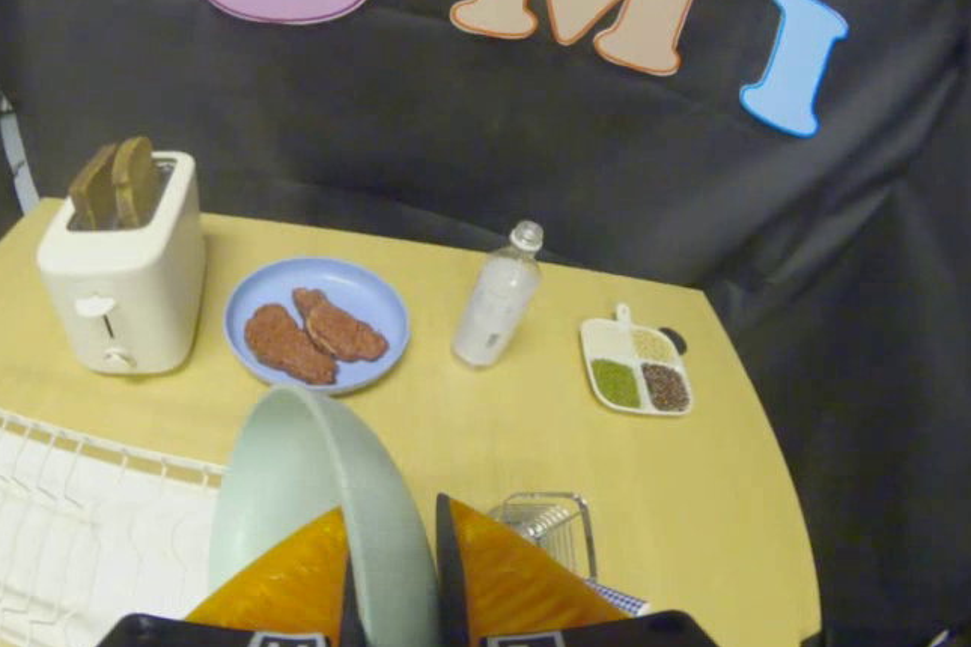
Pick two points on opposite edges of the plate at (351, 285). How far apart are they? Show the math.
True span ≈ 21.5 cm
Edges: (225, 325), (408, 325)
Span in the image = 408 - 225 = 183 px
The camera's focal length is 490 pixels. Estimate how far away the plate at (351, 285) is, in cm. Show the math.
Depth = focal length × true span / span in the image = 490 × 21.5 / 183 = 57.6 cm
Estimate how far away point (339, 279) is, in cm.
62.7
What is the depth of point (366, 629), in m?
0.078
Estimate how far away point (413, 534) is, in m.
0.110
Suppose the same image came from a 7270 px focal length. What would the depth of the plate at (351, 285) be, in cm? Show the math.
Depth = focal length × true span / span in the image = 7270 × 21.5 / 183 = 854.1 cm
